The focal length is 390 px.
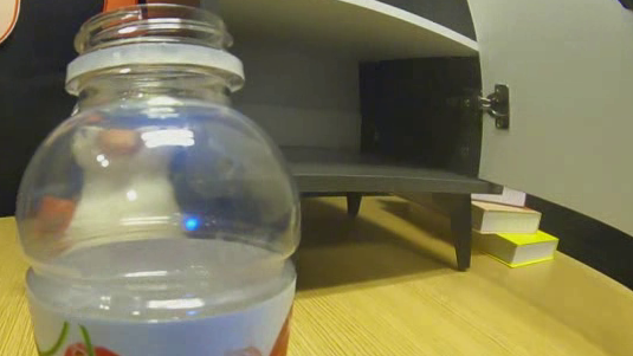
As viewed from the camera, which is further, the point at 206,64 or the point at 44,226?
the point at 206,64

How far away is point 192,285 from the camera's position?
67mm

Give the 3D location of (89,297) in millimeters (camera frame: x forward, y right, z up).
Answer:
(59, -43, -25)

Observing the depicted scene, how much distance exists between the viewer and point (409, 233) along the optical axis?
61.1 cm

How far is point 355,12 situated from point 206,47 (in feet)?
1.066

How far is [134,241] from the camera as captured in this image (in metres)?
0.065

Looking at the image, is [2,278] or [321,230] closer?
[2,278]

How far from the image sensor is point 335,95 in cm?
64.2

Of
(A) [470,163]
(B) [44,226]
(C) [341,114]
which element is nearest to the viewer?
(B) [44,226]

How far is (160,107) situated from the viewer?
3.18 inches

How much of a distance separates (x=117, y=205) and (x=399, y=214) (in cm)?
69.2

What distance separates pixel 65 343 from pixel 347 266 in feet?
1.312

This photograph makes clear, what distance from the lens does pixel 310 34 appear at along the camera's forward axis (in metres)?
0.488

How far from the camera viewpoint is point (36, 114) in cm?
53.6

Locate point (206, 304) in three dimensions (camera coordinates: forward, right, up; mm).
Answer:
(66, -20, -27)

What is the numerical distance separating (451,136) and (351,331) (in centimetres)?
32.9

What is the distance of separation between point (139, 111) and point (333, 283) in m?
0.348

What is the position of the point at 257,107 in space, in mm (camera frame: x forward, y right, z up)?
(570, -83, 123)

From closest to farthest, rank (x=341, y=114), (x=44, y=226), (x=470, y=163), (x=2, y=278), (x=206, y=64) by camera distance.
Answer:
(x=44, y=226)
(x=206, y=64)
(x=2, y=278)
(x=470, y=163)
(x=341, y=114)

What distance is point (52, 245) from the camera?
63 mm

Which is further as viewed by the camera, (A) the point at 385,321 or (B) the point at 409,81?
(B) the point at 409,81

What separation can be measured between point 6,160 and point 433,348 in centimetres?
72.4

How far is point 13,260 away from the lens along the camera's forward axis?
1.130ft
